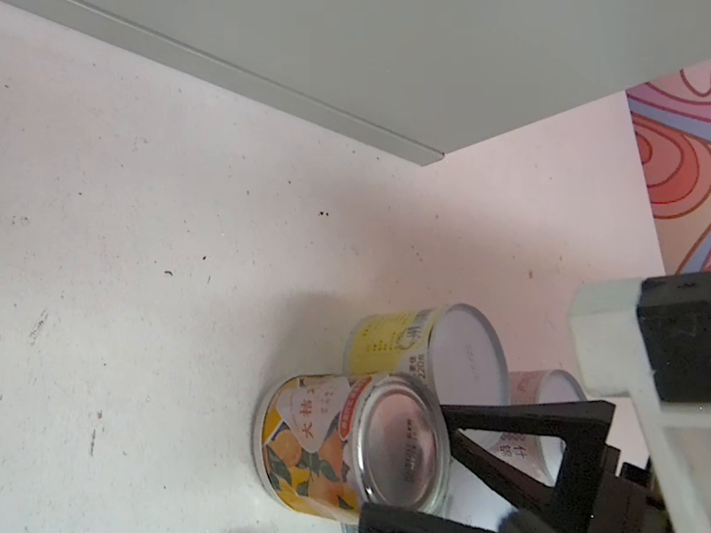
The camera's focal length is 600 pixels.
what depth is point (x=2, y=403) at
Approximately 22.5 centimetres.

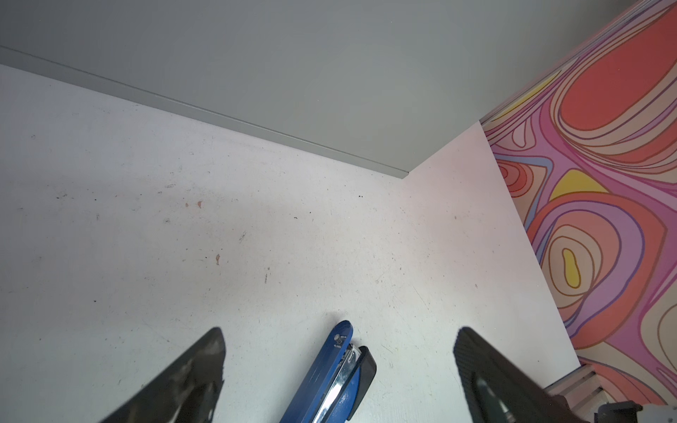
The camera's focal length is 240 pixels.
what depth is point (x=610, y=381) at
Approximately 54.9 centimetres.

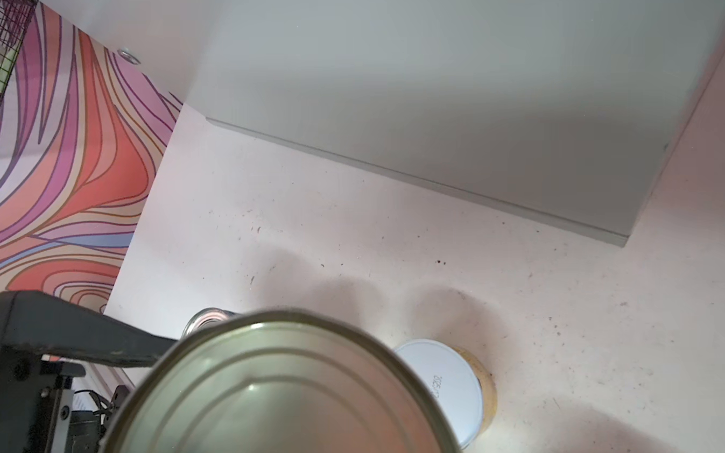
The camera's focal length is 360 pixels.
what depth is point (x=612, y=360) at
Approximately 29.1 centimetres.

